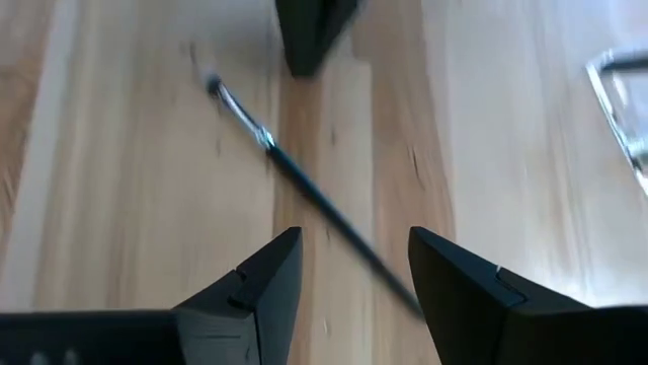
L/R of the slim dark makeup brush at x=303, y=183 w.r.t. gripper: left
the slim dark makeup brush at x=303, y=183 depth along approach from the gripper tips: 0.03 m
